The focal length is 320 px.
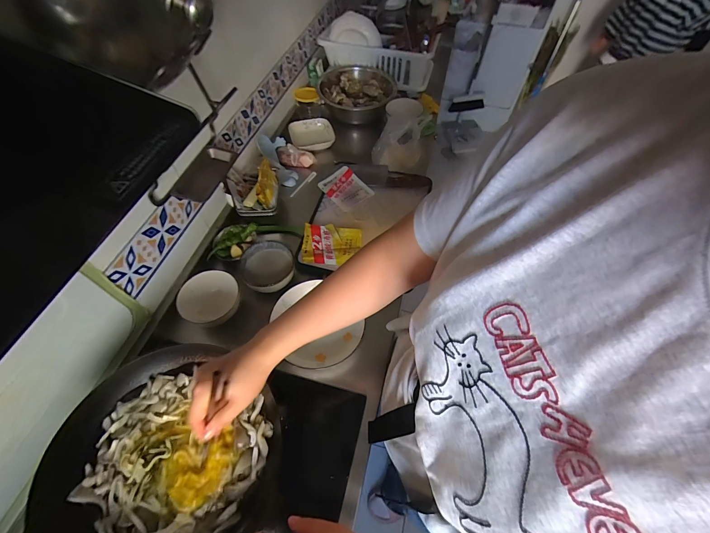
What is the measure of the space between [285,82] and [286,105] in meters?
0.066

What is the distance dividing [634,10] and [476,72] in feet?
2.559

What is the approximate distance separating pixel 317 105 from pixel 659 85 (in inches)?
43.23

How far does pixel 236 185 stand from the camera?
817 millimetres

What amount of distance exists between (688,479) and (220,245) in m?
0.806

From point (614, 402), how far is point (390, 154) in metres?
0.895

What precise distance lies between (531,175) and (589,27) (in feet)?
8.756

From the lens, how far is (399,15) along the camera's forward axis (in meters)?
1.759

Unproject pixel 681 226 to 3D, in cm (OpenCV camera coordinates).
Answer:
(15.8, -2.0, 15.3)

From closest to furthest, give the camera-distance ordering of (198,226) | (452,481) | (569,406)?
(569,406) → (452,481) → (198,226)

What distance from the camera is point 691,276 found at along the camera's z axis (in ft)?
0.479

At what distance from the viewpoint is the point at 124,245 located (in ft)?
1.868

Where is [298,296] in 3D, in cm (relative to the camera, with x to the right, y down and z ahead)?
(-13.0, 6.8, 72.6)

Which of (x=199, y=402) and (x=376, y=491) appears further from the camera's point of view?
(x=376, y=491)

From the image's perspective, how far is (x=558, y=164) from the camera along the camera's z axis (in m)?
0.207

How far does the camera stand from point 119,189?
0.200 meters

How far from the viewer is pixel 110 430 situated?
48.8 centimetres

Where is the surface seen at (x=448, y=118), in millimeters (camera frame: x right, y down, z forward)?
(696, -1095, 2338)

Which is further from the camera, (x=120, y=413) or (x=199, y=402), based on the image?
(x=120, y=413)

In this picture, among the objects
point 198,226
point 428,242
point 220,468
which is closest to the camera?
point 428,242

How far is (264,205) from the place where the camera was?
779 millimetres

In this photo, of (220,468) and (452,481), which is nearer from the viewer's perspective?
(452,481)

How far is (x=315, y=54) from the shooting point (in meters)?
1.170
